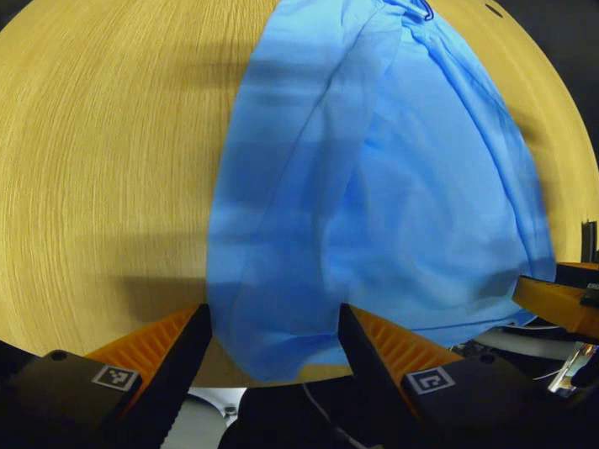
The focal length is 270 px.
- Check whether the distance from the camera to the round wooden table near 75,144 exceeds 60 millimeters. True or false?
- True
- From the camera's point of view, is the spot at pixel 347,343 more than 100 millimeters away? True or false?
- True
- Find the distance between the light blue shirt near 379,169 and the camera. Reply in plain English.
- From the lens, the light blue shirt near 379,169 is about 163 millimeters away.
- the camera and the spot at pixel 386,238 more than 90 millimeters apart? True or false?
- True
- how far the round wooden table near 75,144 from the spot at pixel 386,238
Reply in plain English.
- The direct distance between the round wooden table near 75,144 and the spot at pixel 386,238 works out to 223 millimeters.
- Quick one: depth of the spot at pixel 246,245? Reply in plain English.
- The spot at pixel 246,245 sits 152 millimeters from the camera.
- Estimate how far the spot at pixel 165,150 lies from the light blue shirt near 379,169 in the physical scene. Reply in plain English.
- The actual distance between the light blue shirt near 379,169 and the spot at pixel 165,150 is close to 136 millimeters.
